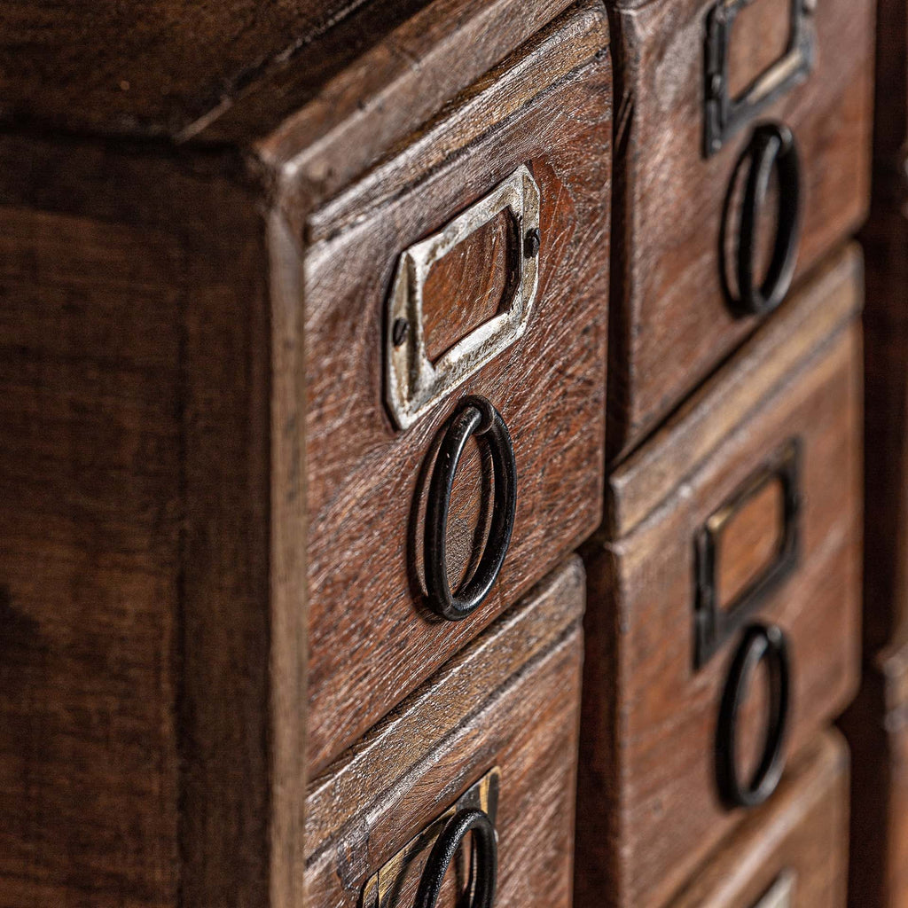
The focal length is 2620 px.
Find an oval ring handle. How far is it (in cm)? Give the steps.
Pixel: (440, 509)
Edges: (454, 620), (485, 399)
Size in the image = √((485 - 454)² + (620 - 399)²) = 223 px
Actual size ≈ 4.5 cm
Depth = focal length · actual size / size in the image = 2620 · 4.5 / 223 = 52.9 cm
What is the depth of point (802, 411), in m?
0.71
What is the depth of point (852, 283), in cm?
73.7
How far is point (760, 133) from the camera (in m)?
0.64
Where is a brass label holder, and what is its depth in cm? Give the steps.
Pixel: (484, 339)
Edges: (393, 417), (531, 174)
Size in the image = √((531 - 393)² + (417 - 174)²) = 279 px
Actual size ≈ 5.5 cm
Depth = focal length · actual size / size in the image = 2620 · 5.5 / 279 = 51.6 cm
